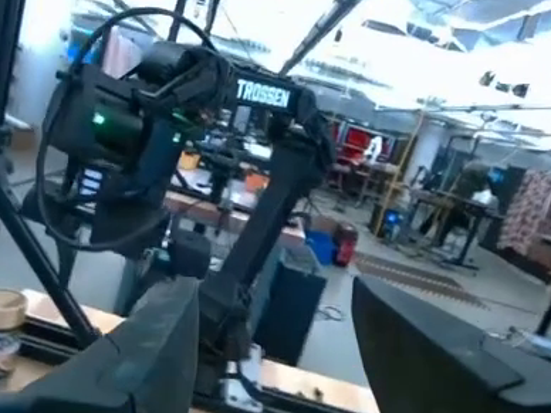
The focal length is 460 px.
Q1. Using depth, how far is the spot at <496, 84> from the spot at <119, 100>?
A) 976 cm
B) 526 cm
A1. B

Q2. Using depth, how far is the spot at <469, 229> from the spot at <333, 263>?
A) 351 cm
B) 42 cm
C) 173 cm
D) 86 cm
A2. C

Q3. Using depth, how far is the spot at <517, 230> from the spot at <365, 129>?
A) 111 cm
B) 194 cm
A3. B

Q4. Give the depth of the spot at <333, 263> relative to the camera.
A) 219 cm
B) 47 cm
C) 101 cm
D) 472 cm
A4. D

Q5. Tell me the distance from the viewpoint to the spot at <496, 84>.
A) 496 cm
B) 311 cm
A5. A

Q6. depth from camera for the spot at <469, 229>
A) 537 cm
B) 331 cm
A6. A

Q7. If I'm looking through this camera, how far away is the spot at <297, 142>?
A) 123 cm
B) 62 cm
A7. B

